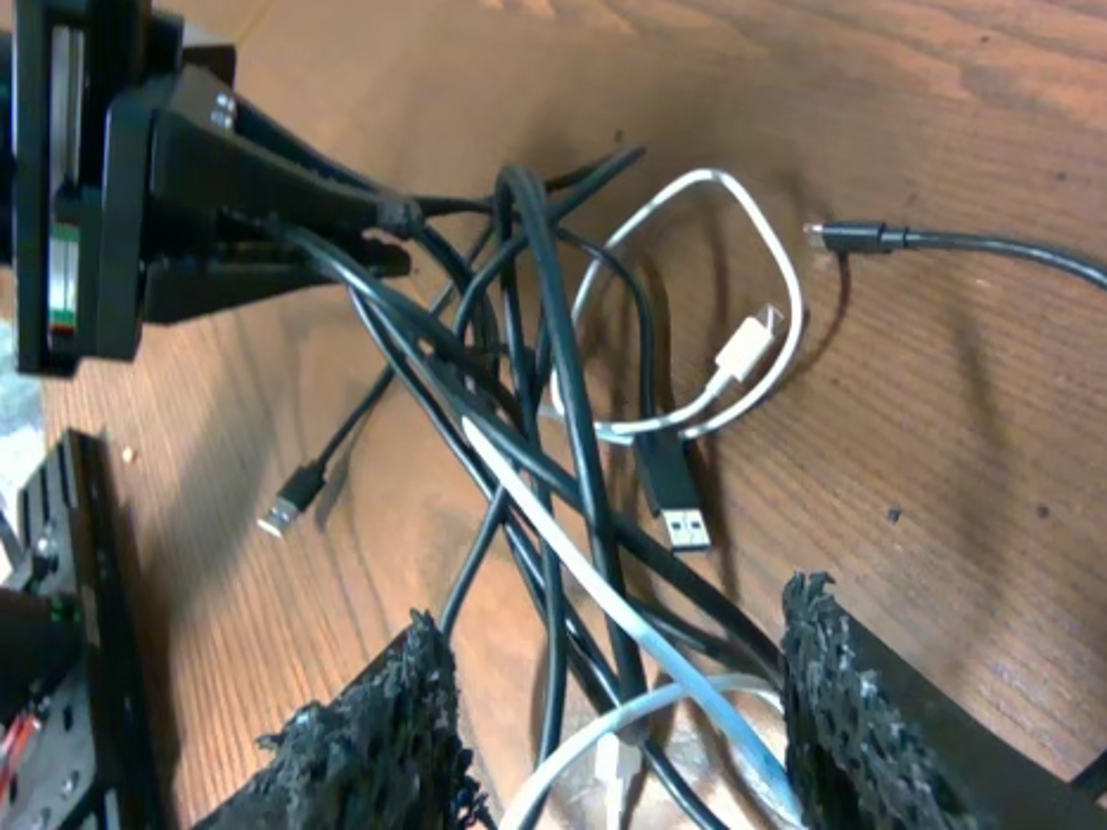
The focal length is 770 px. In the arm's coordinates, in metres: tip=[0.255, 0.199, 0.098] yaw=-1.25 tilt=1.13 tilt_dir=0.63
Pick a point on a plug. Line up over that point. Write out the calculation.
Plug: at (304, 484)
Going straight down, the gripper lands at: (859, 792)
Gap right in the image: about -0.211 m
Gap up in the image: about 0.132 m
Image right, in the arm's axes = (cos(yaw), sin(yaw)) = (cos(-1.25), sin(-1.25)) = (0.315, -0.949)
Image up, in the arm's axes = (-sin(yaw), cos(yaw)) = (0.949, 0.315)
Move = gap right * image right + gap up * image up = -0.211 * (0.315, -0.949) + 0.132 * (0.949, 0.315) = (0.059, 0.242) m
Target = tip + move = (0.255, 0.199) + (0.059, 0.242) = (0.314, 0.441) m
Distance to move = sqrt(0.059^2 + 0.242^2) = 0.249 m
Lined up to begin with (within 0.02 m)? 0.249 >= 0.02, so no
